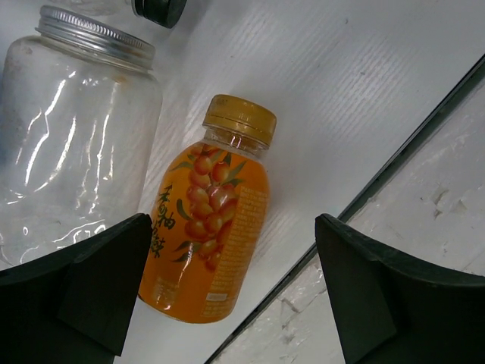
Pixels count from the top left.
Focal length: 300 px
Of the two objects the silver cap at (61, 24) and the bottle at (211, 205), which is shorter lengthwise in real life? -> The silver cap
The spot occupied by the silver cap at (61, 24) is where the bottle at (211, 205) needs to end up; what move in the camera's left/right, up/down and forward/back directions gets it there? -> Left: 6.3 centimeters; up: 7.9 centimeters; back: 1.6 centimeters
